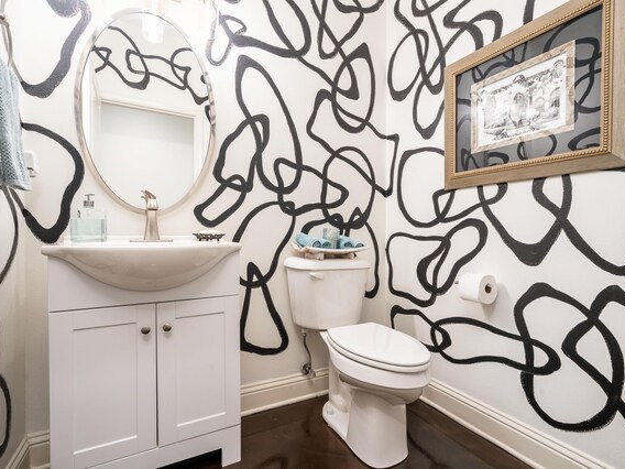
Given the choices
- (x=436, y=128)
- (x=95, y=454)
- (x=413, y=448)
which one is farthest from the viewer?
(x=436, y=128)

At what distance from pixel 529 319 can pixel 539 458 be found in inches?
20.6

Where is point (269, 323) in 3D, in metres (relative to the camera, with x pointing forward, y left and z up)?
(1.65, 0.23, -0.47)

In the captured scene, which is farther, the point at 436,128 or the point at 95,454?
the point at 436,128

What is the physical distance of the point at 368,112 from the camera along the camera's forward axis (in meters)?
1.93

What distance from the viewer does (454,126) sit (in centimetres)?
155

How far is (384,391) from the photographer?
1.16 m

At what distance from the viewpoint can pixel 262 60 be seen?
1.62 metres

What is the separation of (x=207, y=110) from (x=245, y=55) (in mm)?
362

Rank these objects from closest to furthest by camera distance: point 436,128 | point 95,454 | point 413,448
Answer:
point 95,454 → point 413,448 → point 436,128

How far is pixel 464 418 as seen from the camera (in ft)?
4.94

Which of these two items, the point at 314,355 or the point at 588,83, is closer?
the point at 588,83

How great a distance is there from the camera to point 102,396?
1044mm

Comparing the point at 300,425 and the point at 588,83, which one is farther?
the point at 300,425

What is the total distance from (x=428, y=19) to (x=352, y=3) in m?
0.47

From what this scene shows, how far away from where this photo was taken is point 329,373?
164cm

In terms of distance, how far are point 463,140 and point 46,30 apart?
1.84m

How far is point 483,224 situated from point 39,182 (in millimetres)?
1886

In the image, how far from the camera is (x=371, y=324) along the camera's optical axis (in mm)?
1534

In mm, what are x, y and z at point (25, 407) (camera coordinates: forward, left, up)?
(1198, 1118, -675)

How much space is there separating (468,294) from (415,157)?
2.69 feet

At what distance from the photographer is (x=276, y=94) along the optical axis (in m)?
1.66

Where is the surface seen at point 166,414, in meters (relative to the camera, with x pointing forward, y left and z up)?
(1.13, 0.53, -0.65)
